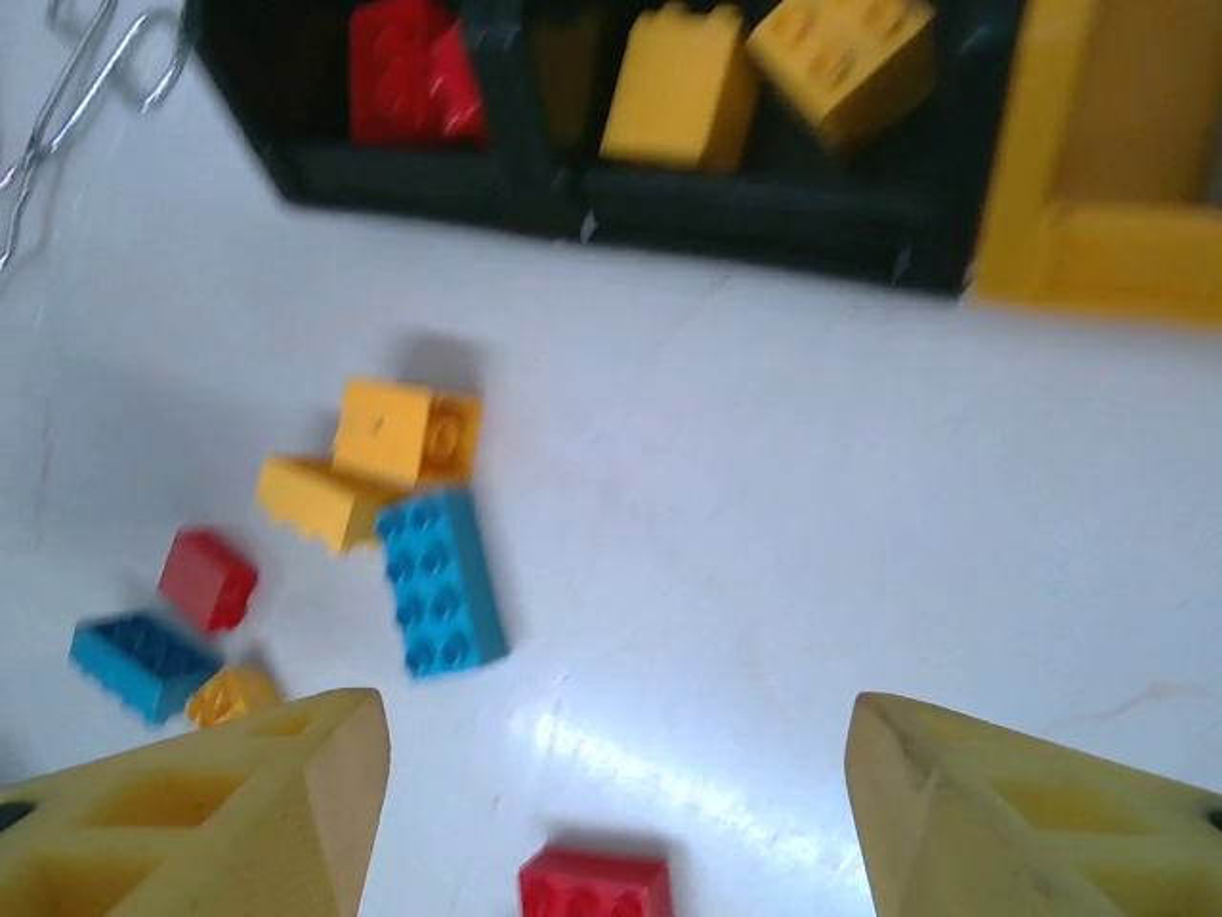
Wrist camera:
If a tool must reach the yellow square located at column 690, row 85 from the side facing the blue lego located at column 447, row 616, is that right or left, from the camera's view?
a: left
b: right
a
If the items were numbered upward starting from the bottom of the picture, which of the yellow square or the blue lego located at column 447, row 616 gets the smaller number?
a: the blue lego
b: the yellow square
a
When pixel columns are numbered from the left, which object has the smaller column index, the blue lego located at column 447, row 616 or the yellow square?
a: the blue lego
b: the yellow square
a
